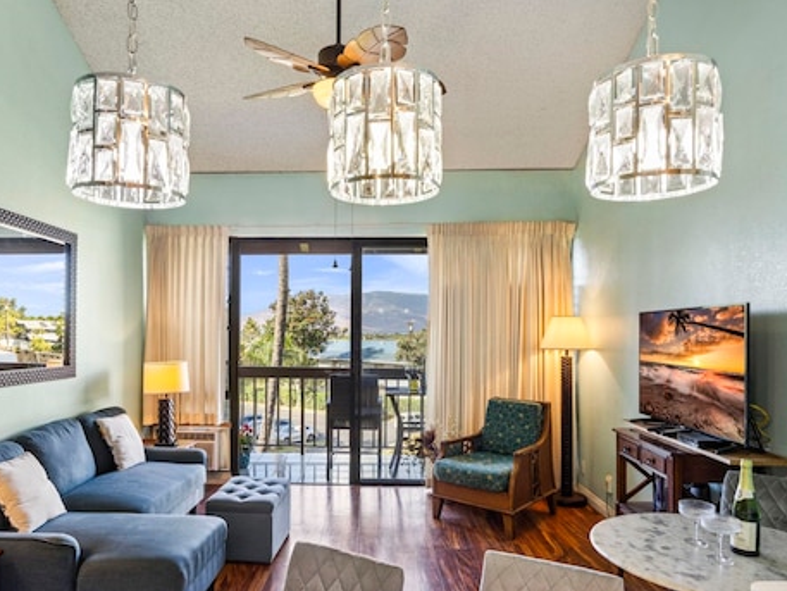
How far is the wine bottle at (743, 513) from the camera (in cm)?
175.5
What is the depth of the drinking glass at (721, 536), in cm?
173.4
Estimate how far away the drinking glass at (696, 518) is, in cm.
189.9
